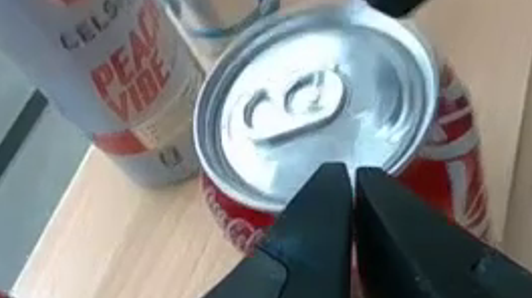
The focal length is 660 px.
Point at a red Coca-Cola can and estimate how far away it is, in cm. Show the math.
Position in the image: (329, 89)
Edges: (195, 132), (473, 115)
Size in the image = √((473 - 195)² + (132 - 115)²) = 279 px
Real size ≈ 6.0 cm
Depth = focal length · real size / size in the image = 660 · 6.0 / 279 = 14.2 cm
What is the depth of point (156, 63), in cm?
24.7
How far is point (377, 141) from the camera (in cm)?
12.8
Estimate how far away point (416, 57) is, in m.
0.135
